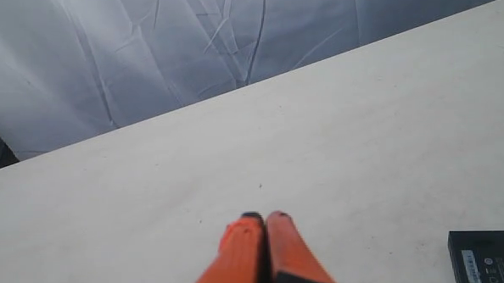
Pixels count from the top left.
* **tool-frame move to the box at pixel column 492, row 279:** Right 19 centimeters, down 17 centimeters, forward 19 centimeters.
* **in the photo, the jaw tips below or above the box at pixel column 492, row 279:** Above.
